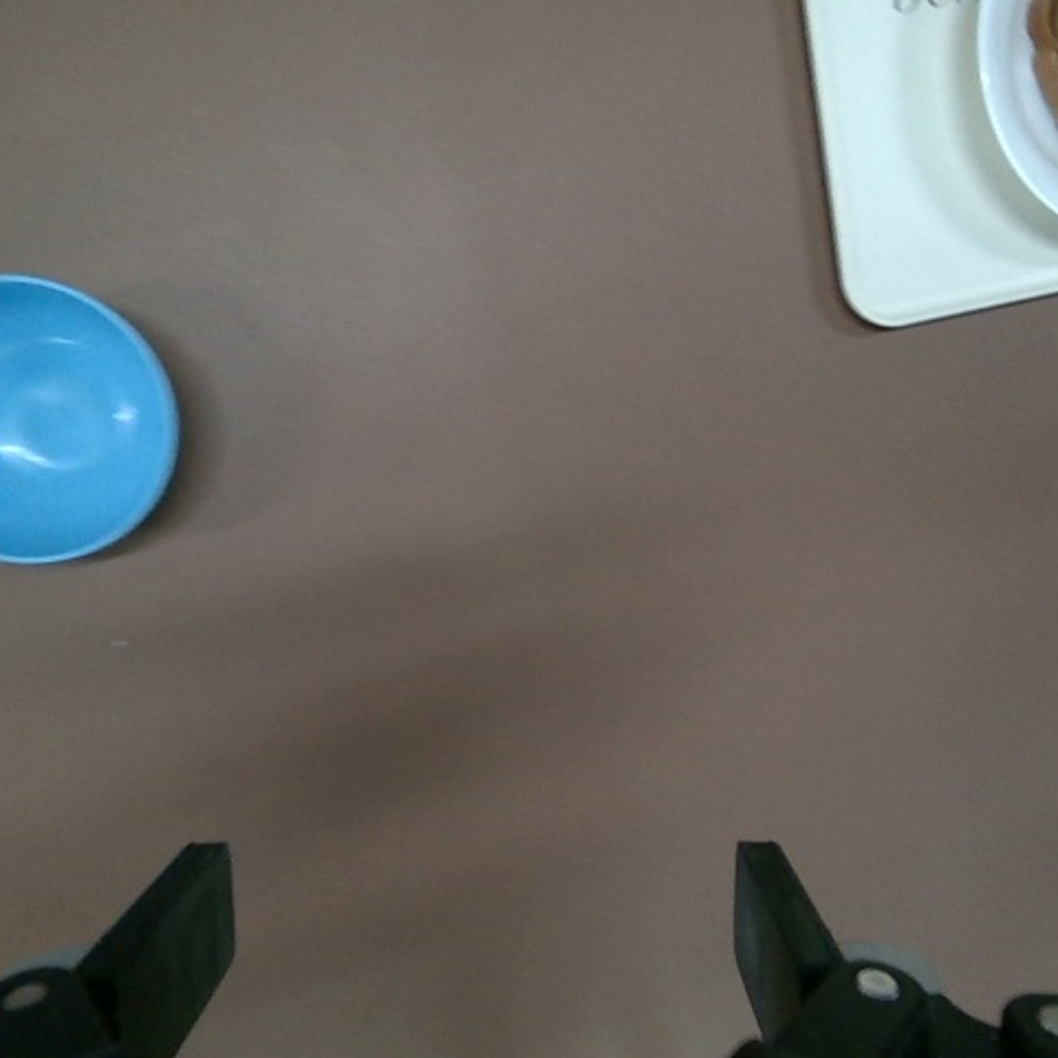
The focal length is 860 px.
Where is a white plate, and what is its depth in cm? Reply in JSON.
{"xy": [1034, 144], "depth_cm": 53.0}
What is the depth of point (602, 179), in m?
0.485
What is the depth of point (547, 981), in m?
0.559
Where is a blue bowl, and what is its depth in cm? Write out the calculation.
Location: (16, 428)
Opposite edges: (15, 276), (15, 560)
Size in the image = 560 − 276 = 284 px
True size ≈ 13.4 cm
Distance = focal length × true size ÷ size in the image = 860 × 13.4 ÷ 284 = 40.6 cm
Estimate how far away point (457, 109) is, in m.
0.464
